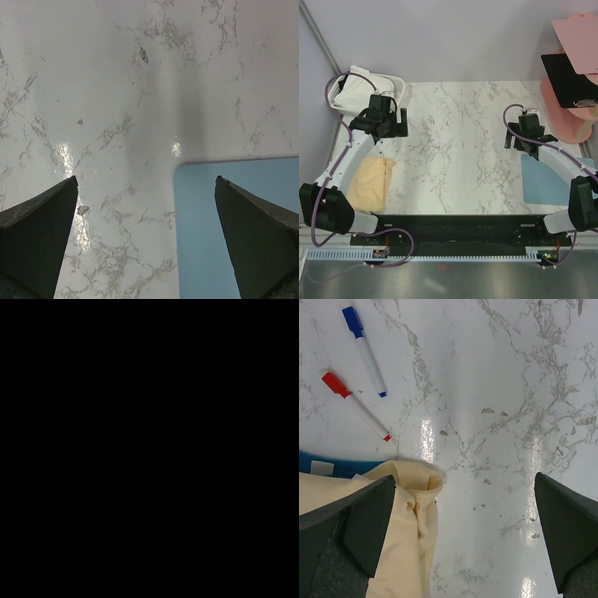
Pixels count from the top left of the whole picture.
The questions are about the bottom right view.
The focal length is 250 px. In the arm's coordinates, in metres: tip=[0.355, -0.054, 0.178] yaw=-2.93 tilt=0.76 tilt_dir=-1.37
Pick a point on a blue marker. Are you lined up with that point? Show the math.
Blue marker: pixel (363, 350)
Spot straight below the gripper: (464, 448)
Gap right in the picture: about -0.119 m
Gap up in the picture: about 0.119 m
Picture right, in the arm's axes = (cos(yaw), sin(yaw)) = (cos(-2.93), sin(-2.93)) = (-0.978, -0.210)
Picture up, in the arm's axes = (-sin(yaw), cos(yaw)) = (0.210, -0.978)
Move = gap right * picture right + gap up * picture up = -0.119 * (-0.978, -0.210) + 0.119 * (0.210, -0.978) = (0.141, -0.091) m
Target = tip + move = (0.355, -0.054) + (0.141, -0.091) = (0.496, -0.145) m
Distance to move = sqrt(0.141^2 + (-0.091)^2) = 0.168 m
Lined up (within 0.02 m)? 0.168 >= 0.02, so no
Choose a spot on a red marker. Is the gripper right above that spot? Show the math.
Red marker: pixel (354, 404)
Spot straight below the gripper: (464, 448)
Gap right in the picture: about -0.134 m
Gap up in the picture: about 0.056 m
Picture right, in the arm's axes = (cos(yaw), sin(yaw)) = (cos(-2.93), sin(-2.93)) = (-0.978, -0.210)
Picture up, in the arm's axes = (-sin(yaw), cos(yaw)) = (0.210, -0.978)
Move = gap right * picture right + gap up * picture up = -0.134 * (-0.978, -0.210) + 0.056 * (0.210, -0.978) = (0.143, -0.027) m
Target = tip + move = (0.355, -0.054) + (0.143, -0.027) = (0.498, -0.081) m
Distance to move = sqrt(0.143^2 + (-0.027)^2) = 0.146 m
Lined up (within 0.02 m)? 0.146 >= 0.02, so no
